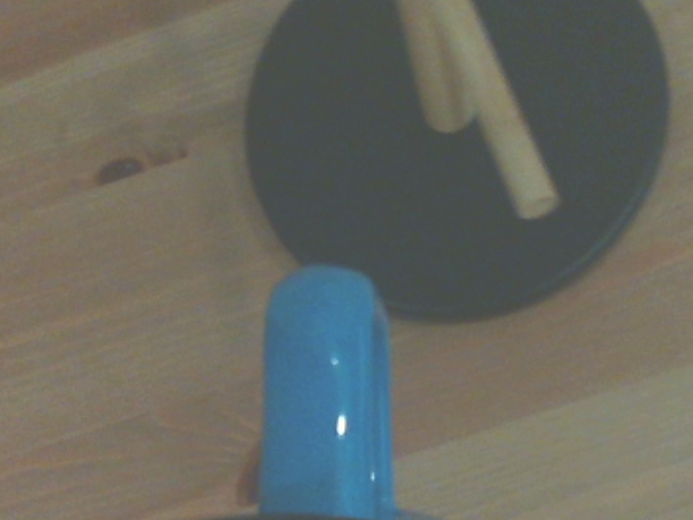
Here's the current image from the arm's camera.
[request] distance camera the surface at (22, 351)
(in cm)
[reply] It's roughly 46.1 centimeters from the lens.
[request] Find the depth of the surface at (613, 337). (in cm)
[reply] The surface at (613, 337) sits about 41.6 centimeters away.
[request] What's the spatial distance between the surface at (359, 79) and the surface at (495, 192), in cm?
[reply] Somewhere around 6.8 centimeters.
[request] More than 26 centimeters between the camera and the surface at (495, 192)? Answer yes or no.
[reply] Yes
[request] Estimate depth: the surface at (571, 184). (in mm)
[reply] About 421 millimeters from the camera.
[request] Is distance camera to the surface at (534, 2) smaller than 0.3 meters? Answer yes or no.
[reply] No
